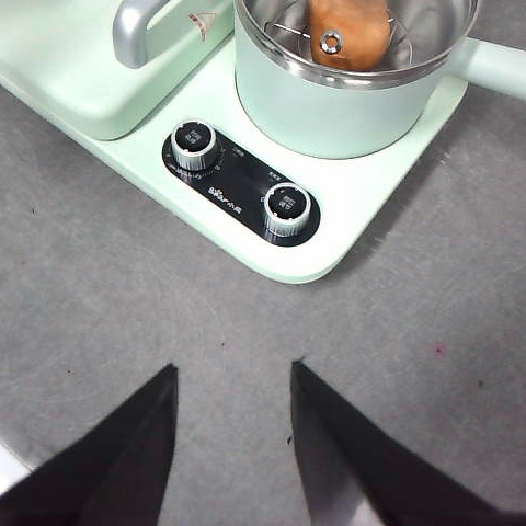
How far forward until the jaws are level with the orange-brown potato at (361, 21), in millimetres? Projected onto the approach axis, the distance from the fingertips to the orange-brown potato at (361, 21) comes to 244 millimetres.
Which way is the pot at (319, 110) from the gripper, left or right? To bring the tool in line with the pot at (319, 110), nudge it right.
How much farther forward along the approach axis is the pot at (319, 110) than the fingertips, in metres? The pot at (319, 110) lies ahead of the gripper tips, along the gripper axis, by 0.234 metres.
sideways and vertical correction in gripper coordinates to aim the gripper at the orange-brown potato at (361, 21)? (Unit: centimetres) Aligning the claw with the orange-brown potato at (361, 21) in the gripper's own frame takes 8.1 centimetres right and 10.0 centimetres up.
